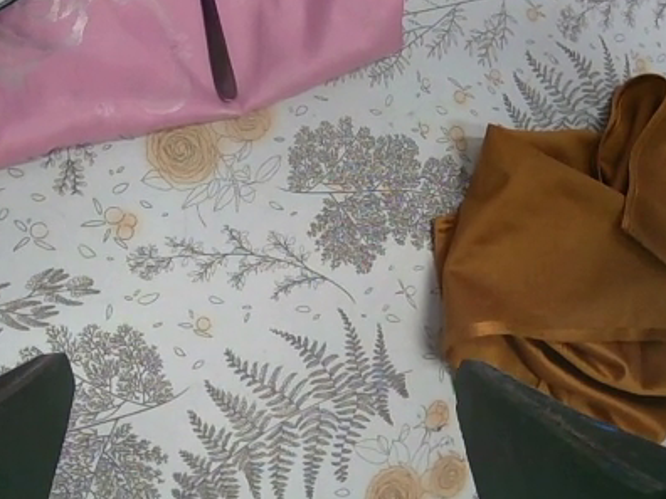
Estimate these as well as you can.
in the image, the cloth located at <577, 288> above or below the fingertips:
Above
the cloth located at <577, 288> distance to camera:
40 centimeters
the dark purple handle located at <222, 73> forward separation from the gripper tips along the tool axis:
23 centimeters
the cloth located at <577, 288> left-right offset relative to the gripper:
19 centimeters right
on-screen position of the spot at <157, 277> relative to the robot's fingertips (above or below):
Above
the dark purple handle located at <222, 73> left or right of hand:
Left
